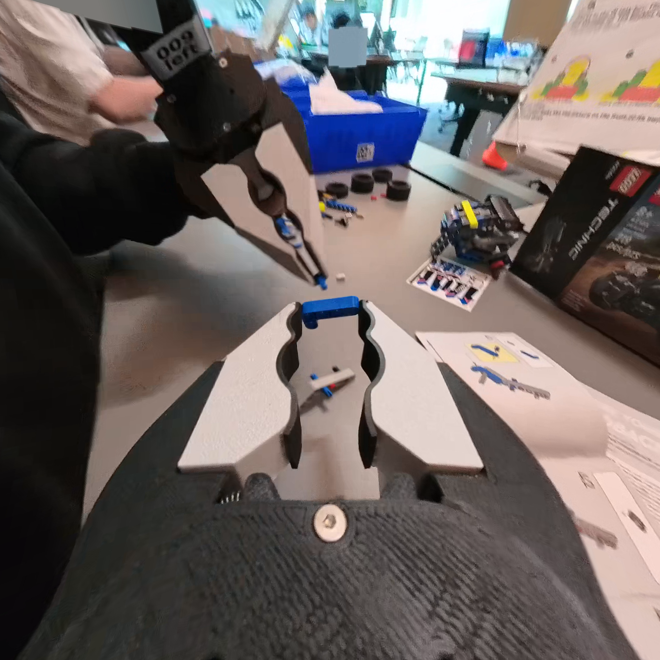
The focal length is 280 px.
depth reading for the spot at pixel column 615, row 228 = 0.252 meters
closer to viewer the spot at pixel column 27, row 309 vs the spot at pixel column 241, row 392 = the spot at pixel column 241, row 392
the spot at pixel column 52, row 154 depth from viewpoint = 0.254 meters
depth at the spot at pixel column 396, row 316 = 0.295 meters
